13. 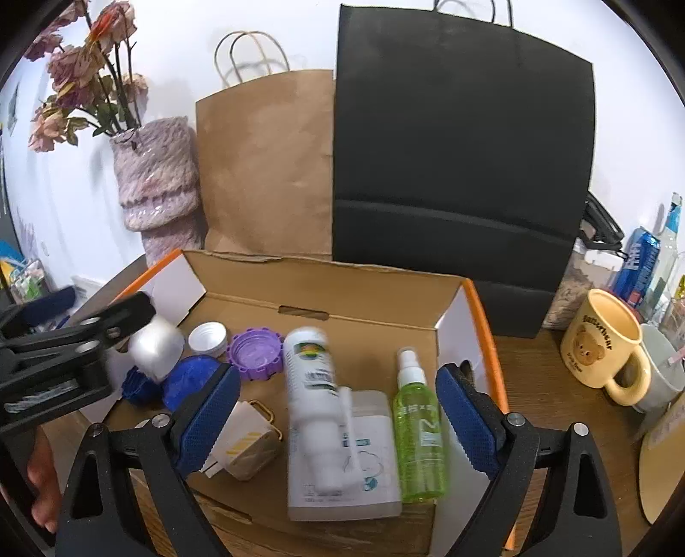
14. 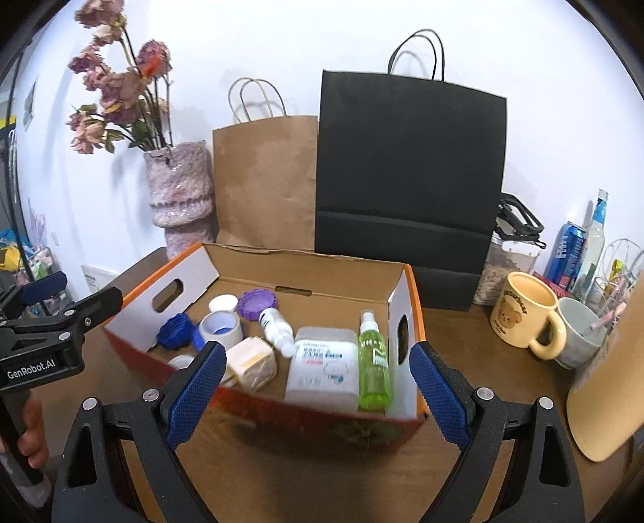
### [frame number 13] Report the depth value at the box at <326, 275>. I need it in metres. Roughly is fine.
0.25

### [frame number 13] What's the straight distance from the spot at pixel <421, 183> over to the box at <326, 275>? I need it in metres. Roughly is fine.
0.12

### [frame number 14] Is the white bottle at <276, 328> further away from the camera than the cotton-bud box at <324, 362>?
yep

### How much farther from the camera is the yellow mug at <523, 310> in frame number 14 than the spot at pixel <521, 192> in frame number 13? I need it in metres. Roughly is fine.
0.06

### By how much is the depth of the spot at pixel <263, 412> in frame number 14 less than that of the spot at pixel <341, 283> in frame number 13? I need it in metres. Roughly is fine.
0.09

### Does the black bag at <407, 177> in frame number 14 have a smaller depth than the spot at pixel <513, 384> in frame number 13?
nope

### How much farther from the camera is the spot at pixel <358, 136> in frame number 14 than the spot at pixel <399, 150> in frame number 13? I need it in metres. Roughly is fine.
0.08

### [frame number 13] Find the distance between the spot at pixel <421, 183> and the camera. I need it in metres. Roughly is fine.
0.20

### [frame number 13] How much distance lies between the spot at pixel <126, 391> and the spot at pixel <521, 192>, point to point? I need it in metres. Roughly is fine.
0.39

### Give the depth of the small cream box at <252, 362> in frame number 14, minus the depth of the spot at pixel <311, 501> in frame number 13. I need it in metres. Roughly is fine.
0.11

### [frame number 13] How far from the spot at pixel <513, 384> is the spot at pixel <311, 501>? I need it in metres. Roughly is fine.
0.21

